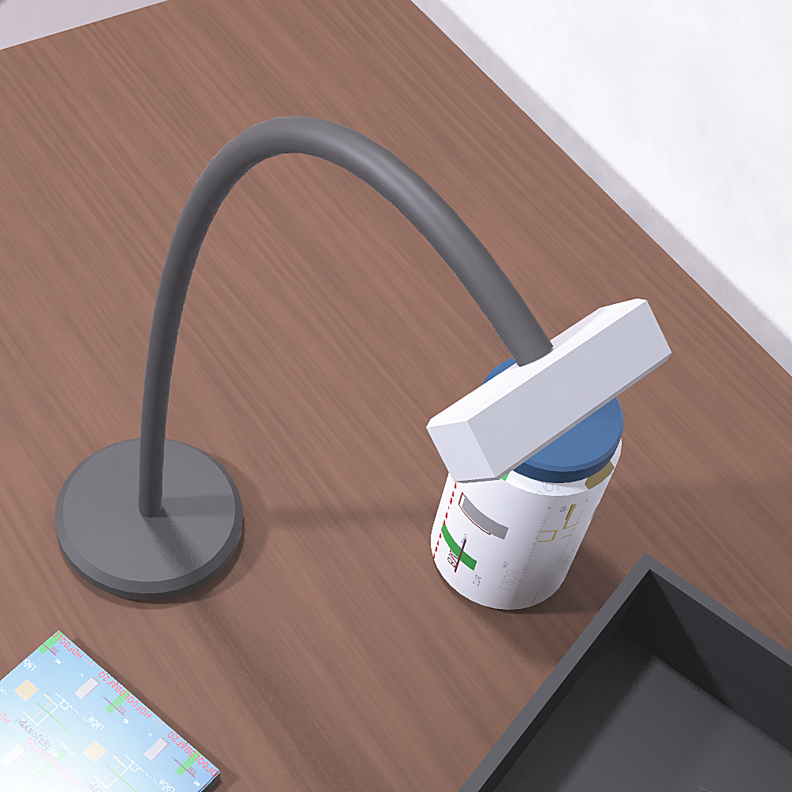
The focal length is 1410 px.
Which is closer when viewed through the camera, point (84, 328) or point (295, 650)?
point (295, 650)

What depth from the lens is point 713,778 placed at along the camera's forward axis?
81.9cm

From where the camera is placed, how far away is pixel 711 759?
2.712 ft

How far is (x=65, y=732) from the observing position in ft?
2.543

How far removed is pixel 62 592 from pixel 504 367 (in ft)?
0.965

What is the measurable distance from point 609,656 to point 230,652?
0.229m

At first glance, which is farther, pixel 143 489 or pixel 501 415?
pixel 143 489

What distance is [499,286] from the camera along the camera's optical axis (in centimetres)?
48.3

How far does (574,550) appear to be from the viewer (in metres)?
0.843

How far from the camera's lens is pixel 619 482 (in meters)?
0.945

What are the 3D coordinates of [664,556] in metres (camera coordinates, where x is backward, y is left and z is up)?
(-0.913, -0.173, -0.104)

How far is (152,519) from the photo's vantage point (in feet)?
2.809

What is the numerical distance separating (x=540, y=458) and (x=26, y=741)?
1.045 feet

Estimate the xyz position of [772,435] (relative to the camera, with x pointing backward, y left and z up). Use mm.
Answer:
(-989, -263, -27)

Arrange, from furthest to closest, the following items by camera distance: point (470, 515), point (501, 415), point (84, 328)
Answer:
point (84, 328) → point (470, 515) → point (501, 415)

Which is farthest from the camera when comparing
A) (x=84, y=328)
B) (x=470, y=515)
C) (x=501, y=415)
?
(x=84, y=328)

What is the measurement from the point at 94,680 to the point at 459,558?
0.731ft

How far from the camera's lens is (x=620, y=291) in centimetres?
105.4

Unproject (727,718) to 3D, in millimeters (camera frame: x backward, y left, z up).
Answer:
(-844, -198, -193)

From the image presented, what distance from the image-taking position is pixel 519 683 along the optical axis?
2.765 feet

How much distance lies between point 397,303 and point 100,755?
39.4cm

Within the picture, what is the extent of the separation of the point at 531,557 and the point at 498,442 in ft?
1.205

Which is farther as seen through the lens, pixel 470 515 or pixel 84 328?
pixel 84 328
